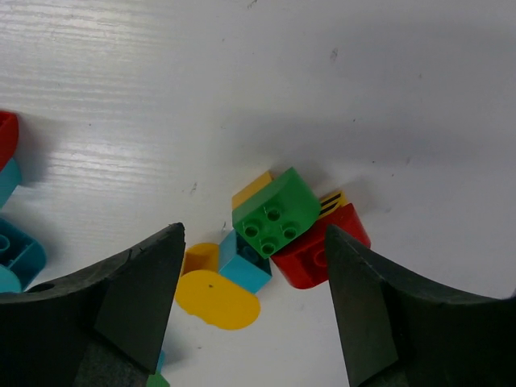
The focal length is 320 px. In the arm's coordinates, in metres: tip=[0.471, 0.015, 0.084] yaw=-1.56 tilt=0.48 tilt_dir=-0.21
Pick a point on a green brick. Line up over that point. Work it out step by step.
Green brick: at (274, 213)
Going straight down, the gripper lands at: (245, 178)
Offset right in the picture ≈ 0.015 m
Offset up in the picture ≈ -0.008 m
Picture right, in the arm's axes = (cos(yaw), sin(yaw)) = (cos(-1.56), sin(-1.56)) = (0.011, -1.000)
Picture up, in the arm's axes = (-sin(yaw), cos(yaw)) = (1.000, 0.011)
Move = offset right × picture right + offset up × picture up = 0.015 × (0.011, -1.000) + (-0.008) × (1.000, 0.011) = (-0.008, -0.015) m
New position = tip + move = (0.471, 0.015) + (-0.008, -0.015) = (0.463, 0.000) m
Distance to move = √((-0.008)² + (-0.015)²) = 0.017 m
Lined up to begin with (within 0.02 m)? 0.017 < 0.02, so yes
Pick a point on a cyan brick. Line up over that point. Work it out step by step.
Cyan brick: at (246, 264)
Going straight down, the gripper lands at: (245, 178)
Offset right in the picture ≈ -0.003 m
Offset up in the picture ≈ -0.048 m
Picture right, in the arm's axes = (cos(yaw), sin(yaw)) = (cos(-1.56), sin(-1.56)) = (0.011, -1.000)
Picture up, in the arm's axes = (-sin(yaw), cos(yaw)) = (1.000, 0.011)
Move = offset right × picture right + offset up × picture up = -0.003 × (0.011, -1.000) + (-0.048) × (1.000, 0.011) = (-0.048, 0.002) m
New position = tip + move = (0.471, 0.015) + (-0.048, 0.002) = (0.423, 0.017) m
Distance to move = √((-0.048)² + 0.002²) = 0.048 m
Lined up to begin with (within 0.02 m)? 0.048 ≥ 0.02, so no
